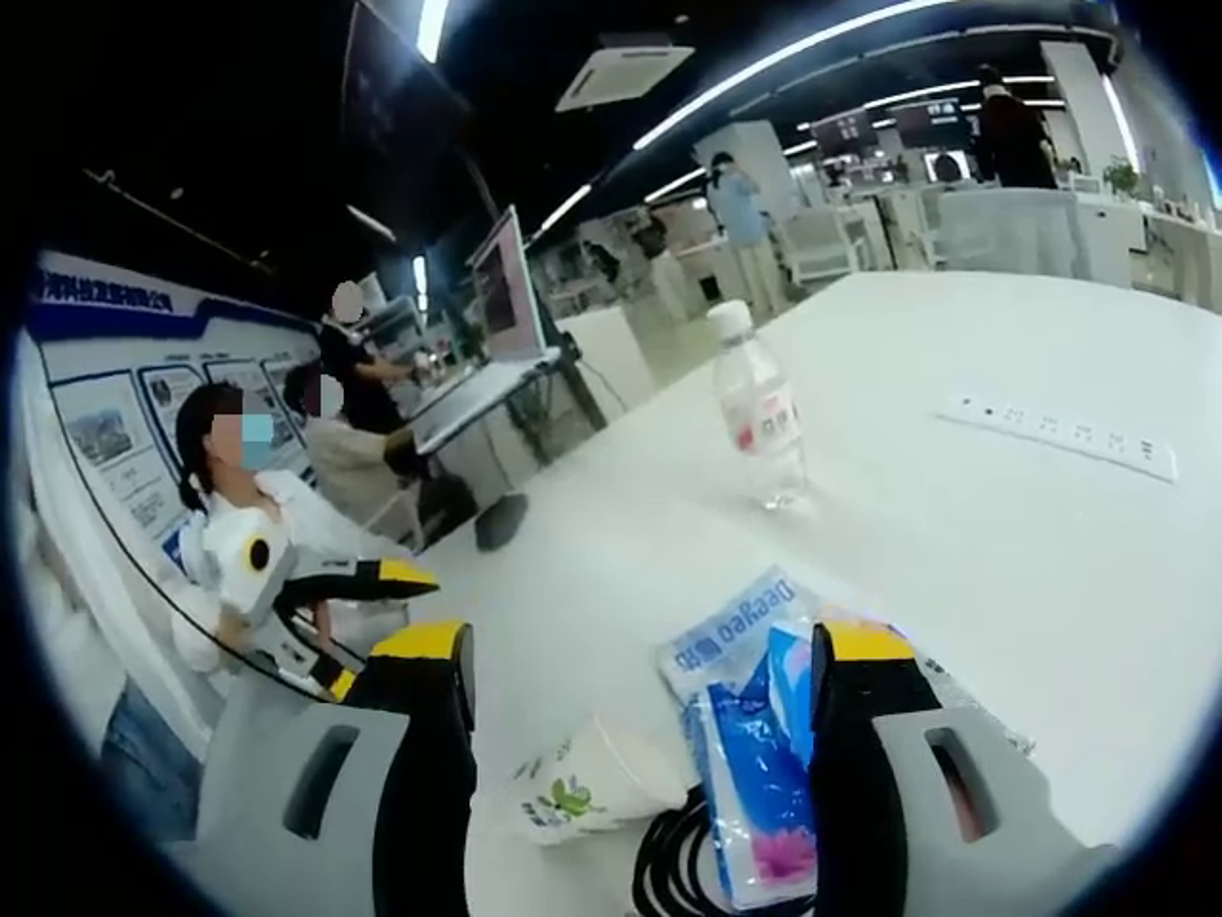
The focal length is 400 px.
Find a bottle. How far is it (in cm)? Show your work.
Position in the image: (749, 377)
Edge pixels: (724, 413), (792, 392)
Apparent size = √((792 - 724)² + (413 - 392)²) = 71 px
Physical size ≈ 5.4 cm
Depth = focal length · physical size / apparent size = 400 · 5.4 / 71 = 30.4 cm
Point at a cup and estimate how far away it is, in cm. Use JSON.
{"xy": [604, 778], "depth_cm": 13.7}
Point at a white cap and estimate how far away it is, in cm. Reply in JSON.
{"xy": [732, 316], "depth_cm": 26.6}
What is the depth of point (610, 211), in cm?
438.6
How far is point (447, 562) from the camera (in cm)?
49.4
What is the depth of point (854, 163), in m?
2.370
